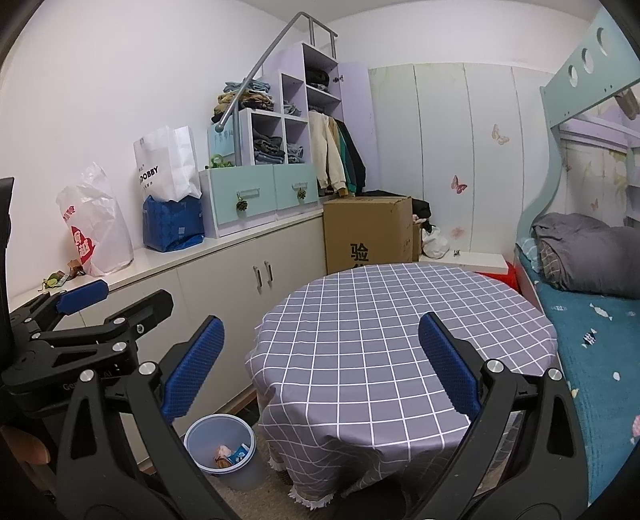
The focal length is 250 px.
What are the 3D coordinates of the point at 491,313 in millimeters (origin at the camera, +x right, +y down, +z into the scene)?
(336, 130, 388)

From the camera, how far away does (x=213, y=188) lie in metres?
0.92

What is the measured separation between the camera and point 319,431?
22.9cm

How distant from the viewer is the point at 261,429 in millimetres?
303

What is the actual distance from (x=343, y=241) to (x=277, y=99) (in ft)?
2.94

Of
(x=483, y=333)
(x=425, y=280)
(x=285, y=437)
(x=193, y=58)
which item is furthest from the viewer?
(x=193, y=58)

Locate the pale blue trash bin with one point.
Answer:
(220, 454)

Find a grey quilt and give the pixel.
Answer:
[580, 255]

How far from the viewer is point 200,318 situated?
80.1 centimetres

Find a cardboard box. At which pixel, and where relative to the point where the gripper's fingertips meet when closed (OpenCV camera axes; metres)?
(368, 231), offset (0.249, -0.117, 1.146)

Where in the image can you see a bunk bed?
(592, 340)

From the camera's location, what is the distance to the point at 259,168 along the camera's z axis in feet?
3.63

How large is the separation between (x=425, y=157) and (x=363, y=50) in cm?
107.9

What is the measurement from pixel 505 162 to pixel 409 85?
35.67 inches

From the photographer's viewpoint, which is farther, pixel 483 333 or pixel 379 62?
pixel 379 62

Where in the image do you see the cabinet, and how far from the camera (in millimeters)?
[224, 304], 897 millimeters

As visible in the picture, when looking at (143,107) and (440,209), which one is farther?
(440,209)

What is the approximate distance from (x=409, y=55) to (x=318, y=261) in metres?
1.73

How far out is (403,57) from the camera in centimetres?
143.8

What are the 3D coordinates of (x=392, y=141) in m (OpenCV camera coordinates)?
(0.545, -0.810, 1.709)

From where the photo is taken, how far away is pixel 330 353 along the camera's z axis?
1.179 ft

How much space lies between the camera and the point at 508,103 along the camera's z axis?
1137 millimetres
